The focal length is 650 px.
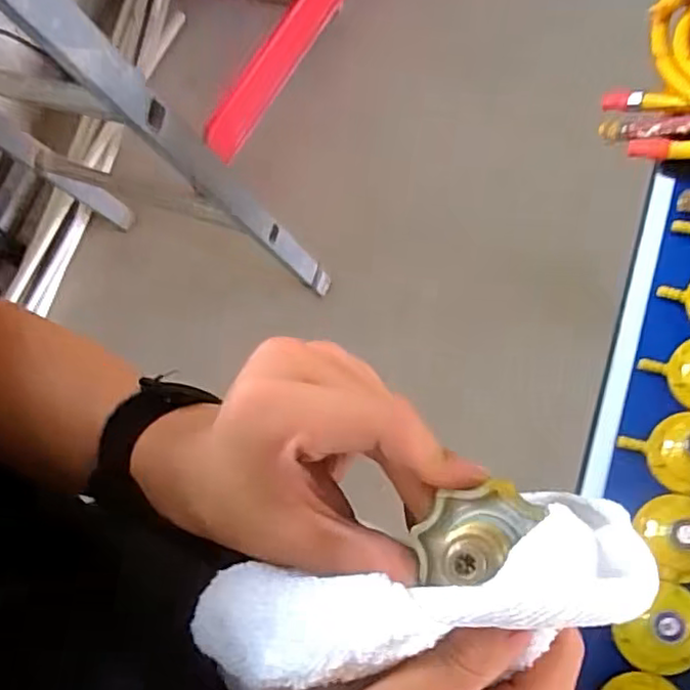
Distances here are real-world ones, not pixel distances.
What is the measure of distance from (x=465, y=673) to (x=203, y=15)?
7.105ft

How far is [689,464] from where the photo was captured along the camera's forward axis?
587 millimetres

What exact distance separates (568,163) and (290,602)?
2.17m

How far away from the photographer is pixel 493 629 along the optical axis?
0.597 ft

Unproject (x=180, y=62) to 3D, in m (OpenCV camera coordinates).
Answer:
(-0.457, -0.793, 2.144)

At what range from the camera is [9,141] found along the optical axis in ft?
4.34

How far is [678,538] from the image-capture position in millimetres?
544

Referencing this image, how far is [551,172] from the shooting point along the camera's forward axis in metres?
2.19

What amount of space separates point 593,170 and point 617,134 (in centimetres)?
132.8

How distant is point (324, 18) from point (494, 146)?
842 millimetres

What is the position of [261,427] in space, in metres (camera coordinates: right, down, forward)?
(-0.025, 0.028, 0.211)

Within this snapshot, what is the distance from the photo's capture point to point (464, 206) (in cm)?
236.2

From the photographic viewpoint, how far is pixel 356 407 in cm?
21.0

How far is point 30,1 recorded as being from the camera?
0.68 m

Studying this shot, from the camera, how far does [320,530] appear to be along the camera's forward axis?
0.735 feet

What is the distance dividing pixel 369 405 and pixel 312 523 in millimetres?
49

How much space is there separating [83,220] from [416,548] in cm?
166.2

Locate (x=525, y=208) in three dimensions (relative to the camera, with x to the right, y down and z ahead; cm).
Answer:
(61.4, -43.7, 222.2)
